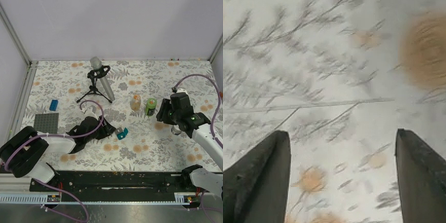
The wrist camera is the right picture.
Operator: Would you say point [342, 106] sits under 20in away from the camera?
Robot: yes
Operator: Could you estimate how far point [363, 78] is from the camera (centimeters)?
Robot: approx. 27.6cm
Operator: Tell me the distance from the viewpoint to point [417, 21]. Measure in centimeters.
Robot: approx. 25.8cm
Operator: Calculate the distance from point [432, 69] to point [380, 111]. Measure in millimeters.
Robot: approx. 41mm
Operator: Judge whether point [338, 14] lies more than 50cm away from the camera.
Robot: no
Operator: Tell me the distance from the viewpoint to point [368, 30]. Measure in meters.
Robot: approx. 0.268m
